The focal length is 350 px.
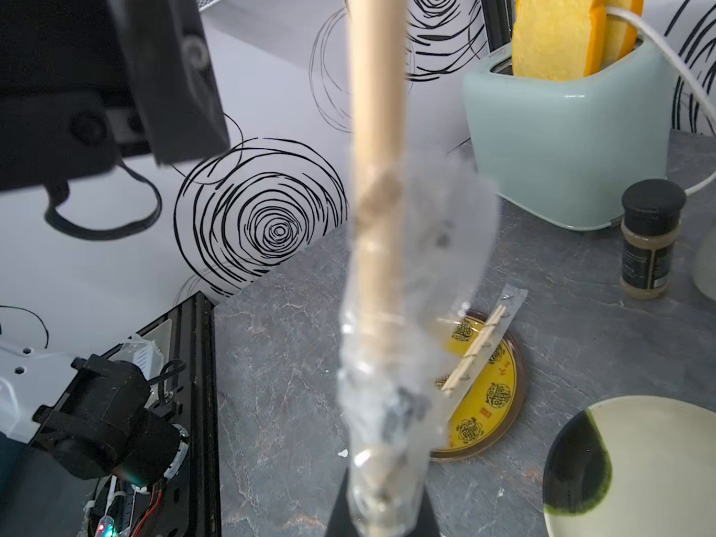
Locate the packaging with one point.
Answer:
(393, 382)

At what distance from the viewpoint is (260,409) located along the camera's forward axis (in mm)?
437

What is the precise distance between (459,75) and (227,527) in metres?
0.749

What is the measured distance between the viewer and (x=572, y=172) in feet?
1.126

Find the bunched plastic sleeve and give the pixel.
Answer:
[410, 327]

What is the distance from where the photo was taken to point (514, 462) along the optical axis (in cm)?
28.1

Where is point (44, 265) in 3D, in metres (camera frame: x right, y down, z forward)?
(-0.490, -0.006, 0.587)

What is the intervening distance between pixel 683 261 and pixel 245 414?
50.1 cm

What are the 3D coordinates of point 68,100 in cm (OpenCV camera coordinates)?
(-7.4, -4.0, 9.4)

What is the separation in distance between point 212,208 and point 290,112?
8.12 inches

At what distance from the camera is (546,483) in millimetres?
247

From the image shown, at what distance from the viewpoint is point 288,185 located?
0.657m

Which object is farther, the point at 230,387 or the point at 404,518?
the point at 230,387

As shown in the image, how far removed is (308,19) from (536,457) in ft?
2.033

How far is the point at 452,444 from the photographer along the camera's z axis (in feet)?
0.998

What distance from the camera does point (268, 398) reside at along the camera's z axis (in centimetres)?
44.2

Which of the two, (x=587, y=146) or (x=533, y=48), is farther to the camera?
(x=533, y=48)

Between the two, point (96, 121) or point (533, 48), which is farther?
point (533, 48)

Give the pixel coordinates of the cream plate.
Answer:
(703, 491)

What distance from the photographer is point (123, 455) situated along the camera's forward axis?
377mm
